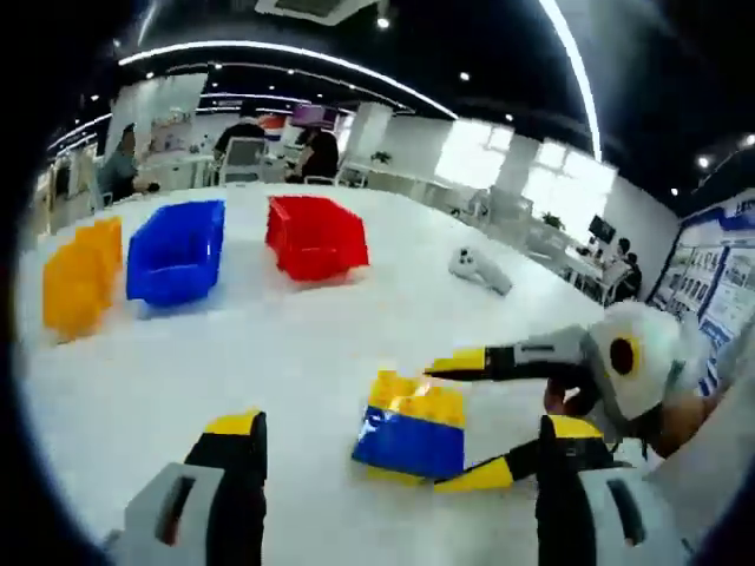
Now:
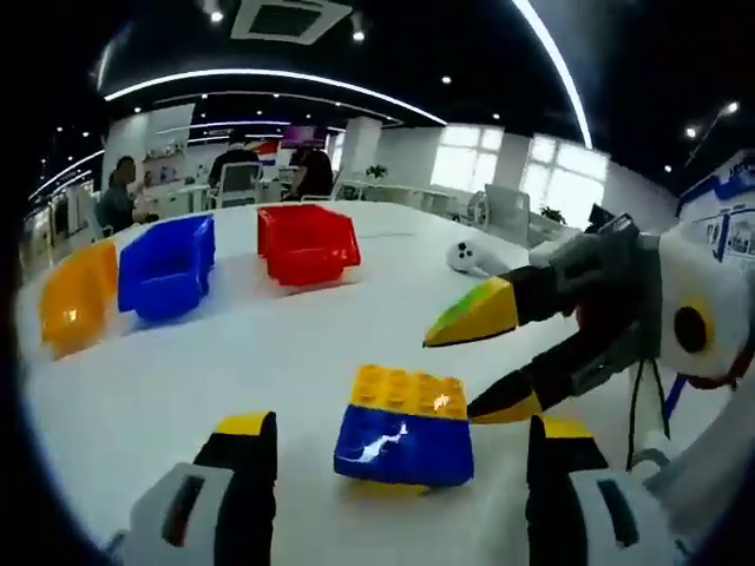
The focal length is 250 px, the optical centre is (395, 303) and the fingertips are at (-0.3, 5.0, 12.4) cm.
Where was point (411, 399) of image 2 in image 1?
[420, 407]
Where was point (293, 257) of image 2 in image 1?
[304, 255]
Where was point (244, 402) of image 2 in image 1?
[249, 403]
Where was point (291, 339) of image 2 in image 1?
[302, 338]
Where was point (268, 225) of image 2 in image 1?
[282, 221]
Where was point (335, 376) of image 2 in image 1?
[340, 383]
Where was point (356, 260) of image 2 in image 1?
[365, 261]
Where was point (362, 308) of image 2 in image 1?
[368, 310]
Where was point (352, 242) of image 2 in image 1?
[362, 243]
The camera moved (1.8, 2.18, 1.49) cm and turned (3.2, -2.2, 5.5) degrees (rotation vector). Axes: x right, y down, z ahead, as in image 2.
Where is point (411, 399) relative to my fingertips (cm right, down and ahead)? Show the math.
In image 1: (420, 407)
Lens distortion: small
Corrected for the turn = (420, 407) rotated by (-3.2, 2.2, -5.5) degrees = (441, 421)
Shift in x = 441 − 411 = 30 px
Pixels from centre = 441 − 395 = 46 px
Depth = (focal length × move right − pixels from centre × move ahead) ÷ shift = (250 × 1.8 − 46 × 1.49) ÷ 30 = (450 − 68.54) ÷ 30 = 381.46 ÷ 30 = 12.7 cm
Right of the camera ≈ 0.9 cm
Down from the camera ≈ 5.2 cm
From the fingertips = (right, down, depth) − fingertips = (0.9, 5.2, 12.7) − (-0.3, 5.0, 12.4) = (1.2, 0.2, 0.3) cm
Between the fingers? yes
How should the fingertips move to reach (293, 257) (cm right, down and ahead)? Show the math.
In image 1: (304, 255)
Lens distortion: small
Corrected for the turn = (304, 255) rotated by (-3.2, 2.2, -5.5) degrees = (312, 278)
Shift in y = 278 − 257 = 21 px
Pixels from centre = 278 − 303 = -25 px
Depth = (focal length × move down − pixels from centre × move ahead) ÷ shift = (250 × 2.18 − (-25) × 1.49) ÷ 21 = (545 − (-37.25)) ÷ 21 = 582.25 ÷ 21 = 27.7 cm
Right of the camera ≈ -12.2 cm
Down from the camera ≈ -5.4 cm
From the fingertips = (right, down, depth) − fingertips = (-12.2, -5.4, 27.7) − (-0.3, 5.0, 12.4) = (-11.9, -10.4, 15.3) cm
Between the fingers? no
